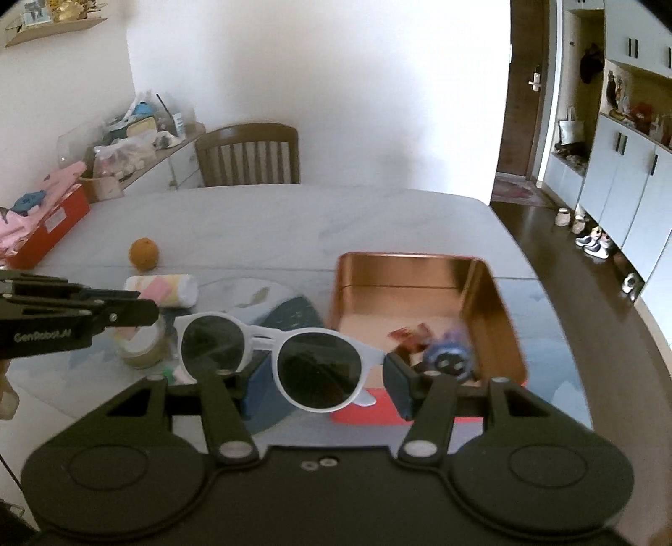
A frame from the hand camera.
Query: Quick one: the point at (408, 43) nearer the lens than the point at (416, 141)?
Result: Yes
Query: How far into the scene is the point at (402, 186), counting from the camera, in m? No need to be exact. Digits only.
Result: 1.28
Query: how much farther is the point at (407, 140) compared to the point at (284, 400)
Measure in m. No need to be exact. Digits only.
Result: 0.85
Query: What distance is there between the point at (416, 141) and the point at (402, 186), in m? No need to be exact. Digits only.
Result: 0.21
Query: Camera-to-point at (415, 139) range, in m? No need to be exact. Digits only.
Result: 1.14
